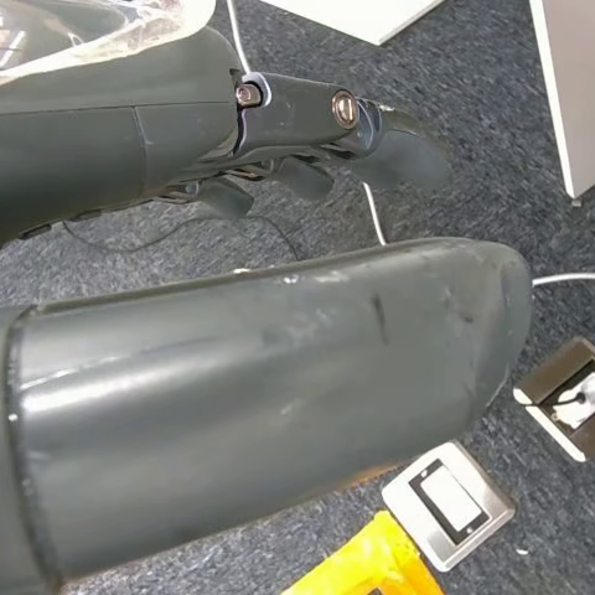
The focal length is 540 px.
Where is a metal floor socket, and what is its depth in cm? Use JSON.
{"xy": [450, 507], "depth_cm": 65.2}
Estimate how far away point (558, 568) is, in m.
0.594
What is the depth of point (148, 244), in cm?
94.7
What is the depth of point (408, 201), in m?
0.850
